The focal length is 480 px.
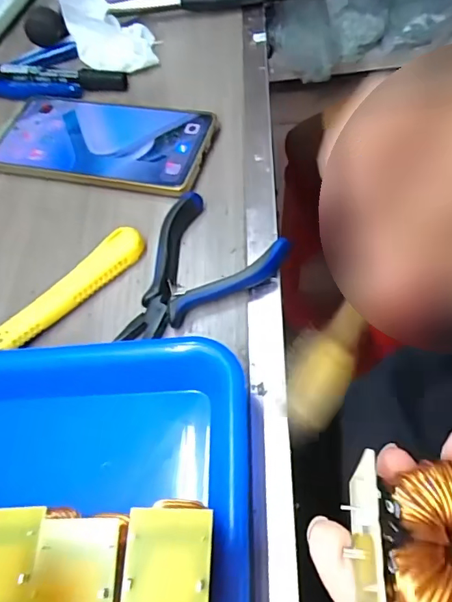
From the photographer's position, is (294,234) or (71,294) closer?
(71,294)

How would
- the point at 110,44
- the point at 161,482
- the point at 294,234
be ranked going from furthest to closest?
the point at 294,234, the point at 110,44, the point at 161,482

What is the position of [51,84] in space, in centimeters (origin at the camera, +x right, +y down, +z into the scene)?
(-14.2, -17.8, 41.7)

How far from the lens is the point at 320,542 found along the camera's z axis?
0.154 metres

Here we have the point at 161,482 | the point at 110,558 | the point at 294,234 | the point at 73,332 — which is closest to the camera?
the point at 110,558

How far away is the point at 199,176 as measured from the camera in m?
0.344

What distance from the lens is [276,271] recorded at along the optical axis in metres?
0.293

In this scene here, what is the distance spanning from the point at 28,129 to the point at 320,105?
1.143 meters

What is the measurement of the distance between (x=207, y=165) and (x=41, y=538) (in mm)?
258

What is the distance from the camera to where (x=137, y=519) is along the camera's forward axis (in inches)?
6.86

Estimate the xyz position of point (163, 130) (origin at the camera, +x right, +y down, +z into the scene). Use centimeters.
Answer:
(-4.5, -12.4, 36.5)

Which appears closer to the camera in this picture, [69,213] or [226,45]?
[69,213]

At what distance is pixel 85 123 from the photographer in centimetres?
38.3

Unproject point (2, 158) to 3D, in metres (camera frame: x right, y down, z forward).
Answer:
(-0.167, -0.106, 0.379)

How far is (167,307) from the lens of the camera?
0.932 ft

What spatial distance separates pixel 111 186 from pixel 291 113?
3.871 ft

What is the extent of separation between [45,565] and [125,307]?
0.157 meters

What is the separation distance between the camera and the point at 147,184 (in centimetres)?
34.1

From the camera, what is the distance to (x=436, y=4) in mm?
1210

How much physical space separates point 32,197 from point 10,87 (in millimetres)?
122

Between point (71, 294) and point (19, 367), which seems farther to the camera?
point (71, 294)

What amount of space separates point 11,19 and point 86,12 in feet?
0.320

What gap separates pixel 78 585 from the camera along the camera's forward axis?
6.74 inches
